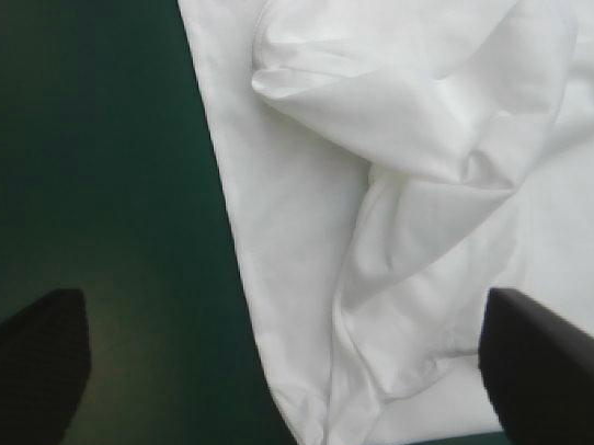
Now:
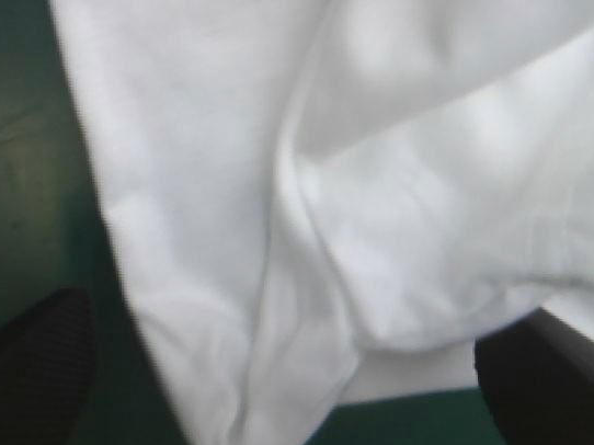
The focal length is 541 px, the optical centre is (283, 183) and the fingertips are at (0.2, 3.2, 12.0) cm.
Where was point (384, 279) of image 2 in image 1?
[388, 365]
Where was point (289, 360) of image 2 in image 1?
[347, 408]
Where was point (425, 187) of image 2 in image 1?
[402, 321]
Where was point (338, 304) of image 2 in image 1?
[367, 379]
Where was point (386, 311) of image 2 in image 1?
[390, 379]
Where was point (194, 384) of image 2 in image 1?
[302, 420]
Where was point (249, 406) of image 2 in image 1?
[329, 431]
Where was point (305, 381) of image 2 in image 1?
[355, 418]
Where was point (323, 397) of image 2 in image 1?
[364, 425]
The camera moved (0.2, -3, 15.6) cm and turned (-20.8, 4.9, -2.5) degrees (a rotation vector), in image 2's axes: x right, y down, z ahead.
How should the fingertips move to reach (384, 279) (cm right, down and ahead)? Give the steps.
Match in image 1: (388, 365)
Lens distortion: small
Without the rotation = (388, 365) rotated by (20.8, -4.9, 2.5) degrees = (333, 164)
Parallax in y = 164 - 279 = -115 px
Pixels from centre = 164 - 183 = -19 px
Depth = (focal length * move down - pixels from centre * move ahead) / parallax = (541 * (-3) - (-19) * 15.6) / (-115) = (-1623 - (-296.4)) / (-115) = -1326.6 / (-115) = 11.5 cm
Right of the camera = (x - centre x) * depth / focal length = (384 - 283) * 11.5 / 541 = 2.1 cm
Down from the camera = (y - centre y) * depth / focal length = (279 - 183) * 11.5 / 541 = 2.0 cm
From the fingertips = (right, down, depth) - fingertips = (2.1, 2.0, 11.5) - (0.2, 3.2, 12.0) = (1.9, -1.2, -0.5) cm
Between the fingers? maybe
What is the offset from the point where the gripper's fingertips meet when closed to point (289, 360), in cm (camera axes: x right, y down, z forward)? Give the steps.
Match in image 1: (347, 408)
Lens distortion: small
Without the rotation = (347, 408) rotated by (20.8, -4.9, 2.5) degrees = (292, 201)
Parallax in y = 201 - 360 = -159 px
Pixels from centre = 201 - 183 = 18 px
Depth = (focal length * move down - pixels from centre * move ahead) / parallax = (541 * (-3) - 18 * 15.6) / (-159) = (-1623 - 280.8) / (-159) = -1903.8 / (-159) = 12.0 cm
Right of the camera = (x - centre x) * depth / focal length = (289 - 283) * 12.0 / 541 = 0.1 cm
Down from the camera = (y - centre y) * depth / focal length = (360 - 183) * 12.0 / 541 = 3.9 cm
From the fingertips = (right, down, depth) - fingertips = (0.1, 3.9, 12.0) - (0.2, 3.2, 12.0) = (-0.1, 0.7, 0.0) cm
Between the fingers? yes
